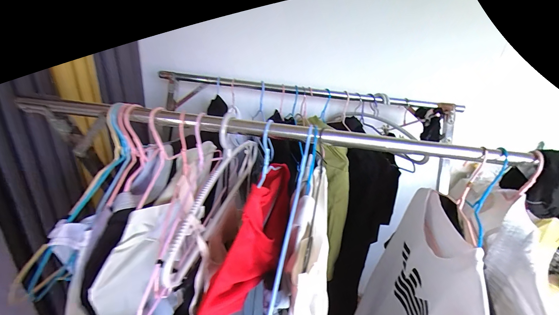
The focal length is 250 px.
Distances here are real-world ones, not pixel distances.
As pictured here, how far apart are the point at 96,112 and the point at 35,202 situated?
47.5cm

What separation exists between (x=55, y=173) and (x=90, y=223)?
45.0cm

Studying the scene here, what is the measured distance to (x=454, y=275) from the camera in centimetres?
38.8

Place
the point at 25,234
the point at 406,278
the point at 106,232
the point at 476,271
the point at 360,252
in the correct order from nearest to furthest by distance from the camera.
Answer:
the point at 476,271 < the point at 106,232 < the point at 406,278 < the point at 25,234 < the point at 360,252

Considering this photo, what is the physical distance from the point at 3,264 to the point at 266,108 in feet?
2.710

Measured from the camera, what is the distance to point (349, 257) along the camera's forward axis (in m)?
0.919

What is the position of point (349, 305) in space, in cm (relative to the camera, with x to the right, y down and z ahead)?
(26.4, 55.9, 93.6)

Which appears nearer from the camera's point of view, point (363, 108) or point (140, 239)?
point (140, 239)

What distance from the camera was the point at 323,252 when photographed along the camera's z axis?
1.719 feet

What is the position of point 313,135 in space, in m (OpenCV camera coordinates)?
(0.057, -0.037, 0.410)

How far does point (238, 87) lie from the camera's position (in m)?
0.842

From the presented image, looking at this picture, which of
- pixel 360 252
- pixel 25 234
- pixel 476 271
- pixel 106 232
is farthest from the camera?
pixel 360 252

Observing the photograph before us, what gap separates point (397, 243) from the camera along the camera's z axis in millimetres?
657

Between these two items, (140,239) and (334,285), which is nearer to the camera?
(140,239)

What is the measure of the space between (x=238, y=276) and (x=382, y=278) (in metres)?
0.530

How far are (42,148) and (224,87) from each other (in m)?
0.530

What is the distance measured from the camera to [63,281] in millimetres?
396

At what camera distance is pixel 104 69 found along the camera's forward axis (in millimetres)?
988

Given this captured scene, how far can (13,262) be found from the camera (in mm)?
624

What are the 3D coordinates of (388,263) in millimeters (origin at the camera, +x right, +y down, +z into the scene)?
(307, 298, 696)

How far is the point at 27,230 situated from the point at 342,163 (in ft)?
2.906

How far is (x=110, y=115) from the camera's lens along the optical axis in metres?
0.428

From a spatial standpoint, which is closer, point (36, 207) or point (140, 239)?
point (140, 239)
